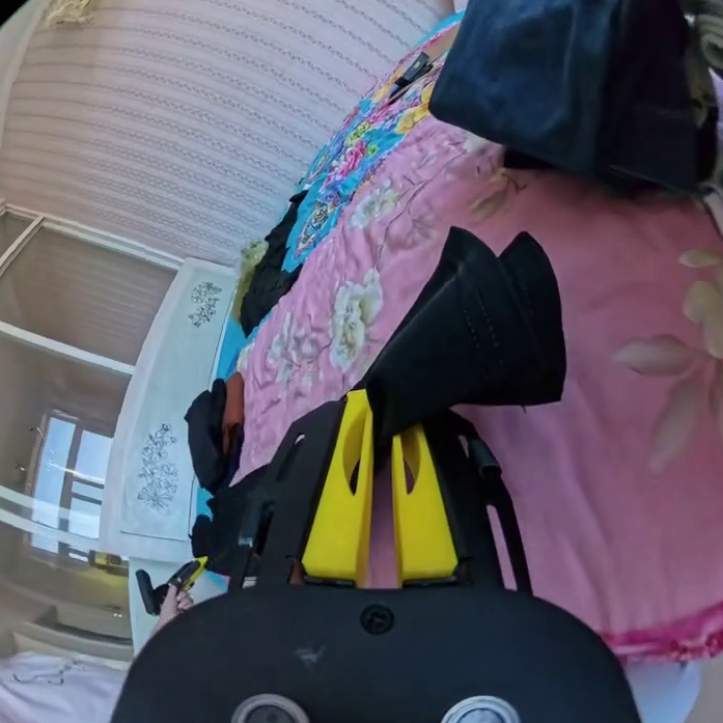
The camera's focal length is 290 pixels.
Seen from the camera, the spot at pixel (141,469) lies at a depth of 102.8 centimeters.
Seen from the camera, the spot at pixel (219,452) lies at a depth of 70.9 centimeters.
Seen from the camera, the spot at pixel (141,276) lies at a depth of 160.1 centimeters.
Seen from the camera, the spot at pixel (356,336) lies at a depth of 41.1 centimeters.
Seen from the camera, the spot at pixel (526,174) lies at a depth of 23.6 centimeters.
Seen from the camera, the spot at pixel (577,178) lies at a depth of 18.5 centimeters.
